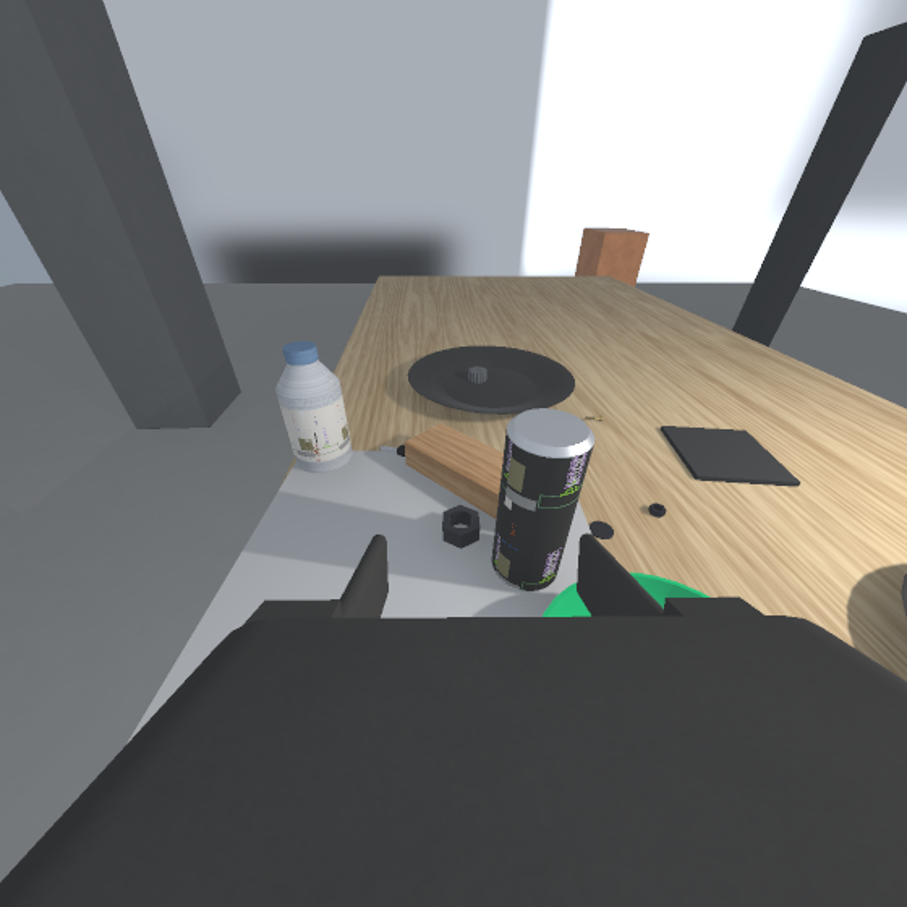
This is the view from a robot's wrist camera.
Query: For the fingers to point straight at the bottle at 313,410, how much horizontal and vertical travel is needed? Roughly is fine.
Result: Move 144 millimetres to the left and 37 millimetres up to align with the bottle at 313,410.
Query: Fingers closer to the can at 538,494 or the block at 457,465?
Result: I'd say the can.
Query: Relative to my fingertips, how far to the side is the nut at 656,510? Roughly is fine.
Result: I'd say 185 millimetres to the right.
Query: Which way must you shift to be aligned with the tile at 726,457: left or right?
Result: Right, judging by the image.
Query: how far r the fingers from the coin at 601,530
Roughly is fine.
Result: The coin at 601,530 is 250 millimetres away.
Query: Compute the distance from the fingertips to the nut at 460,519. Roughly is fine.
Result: I'd put it at 215 millimetres.
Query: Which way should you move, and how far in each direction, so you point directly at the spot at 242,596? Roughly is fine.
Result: 168 millimetres to the left and 96 millimetres down.
